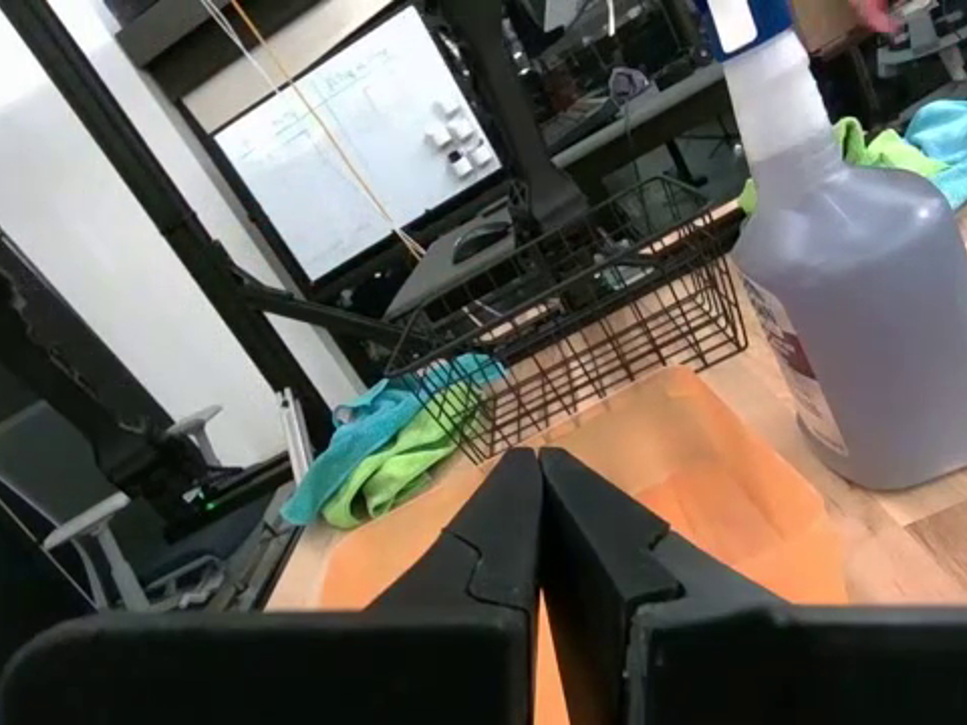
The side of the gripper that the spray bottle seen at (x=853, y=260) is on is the right.
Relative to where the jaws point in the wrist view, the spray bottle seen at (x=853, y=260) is 0.4 centimeters up.
